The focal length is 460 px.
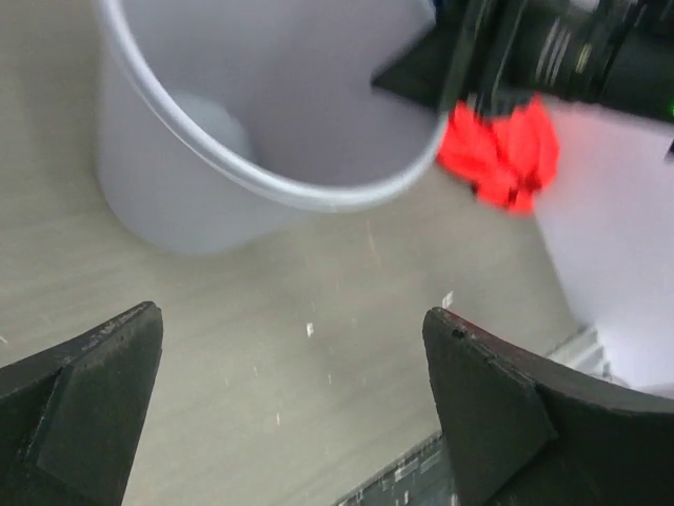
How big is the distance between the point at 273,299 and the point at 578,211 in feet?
1.921

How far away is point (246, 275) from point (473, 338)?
42.8 centimetres

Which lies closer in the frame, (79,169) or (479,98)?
(479,98)

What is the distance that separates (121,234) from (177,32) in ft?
0.669

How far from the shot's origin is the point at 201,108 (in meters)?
0.521

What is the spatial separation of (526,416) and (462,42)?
0.270 metres

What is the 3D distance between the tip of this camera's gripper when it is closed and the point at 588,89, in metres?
0.240

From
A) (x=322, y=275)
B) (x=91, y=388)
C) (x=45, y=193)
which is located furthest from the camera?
(x=322, y=275)

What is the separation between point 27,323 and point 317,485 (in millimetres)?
345

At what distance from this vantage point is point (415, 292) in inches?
25.69

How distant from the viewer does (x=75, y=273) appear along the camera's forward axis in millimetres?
418

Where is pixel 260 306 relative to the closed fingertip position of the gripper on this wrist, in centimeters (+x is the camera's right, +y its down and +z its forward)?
(-7.3, 4.2, 36.9)

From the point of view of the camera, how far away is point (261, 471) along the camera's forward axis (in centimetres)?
47.3

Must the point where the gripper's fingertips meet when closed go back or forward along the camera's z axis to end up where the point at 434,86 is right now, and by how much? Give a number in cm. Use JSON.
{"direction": "forward", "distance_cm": 17.9}

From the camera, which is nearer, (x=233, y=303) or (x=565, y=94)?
(x=565, y=94)

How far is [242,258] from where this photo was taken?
0.519 meters

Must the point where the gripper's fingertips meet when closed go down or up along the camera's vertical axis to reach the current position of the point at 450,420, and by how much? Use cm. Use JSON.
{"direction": "down", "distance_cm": 2.6}

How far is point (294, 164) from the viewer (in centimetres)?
48.4

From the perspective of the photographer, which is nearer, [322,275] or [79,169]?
[79,169]

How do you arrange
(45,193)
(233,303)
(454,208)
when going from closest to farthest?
(45,193) < (233,303) < (454,208)

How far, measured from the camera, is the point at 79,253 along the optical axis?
424 millimetres

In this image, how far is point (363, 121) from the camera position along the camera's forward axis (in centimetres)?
39.8

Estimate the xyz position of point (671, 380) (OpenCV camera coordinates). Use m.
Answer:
(0.537, 0.205, 0.773)

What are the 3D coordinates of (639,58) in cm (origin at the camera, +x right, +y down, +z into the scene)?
(16.4, -10.6, 26.1)

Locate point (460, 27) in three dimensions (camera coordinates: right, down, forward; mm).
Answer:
(78, -143, 296)

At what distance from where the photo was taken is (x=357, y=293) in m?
0.597

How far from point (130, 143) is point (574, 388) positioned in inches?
11.82
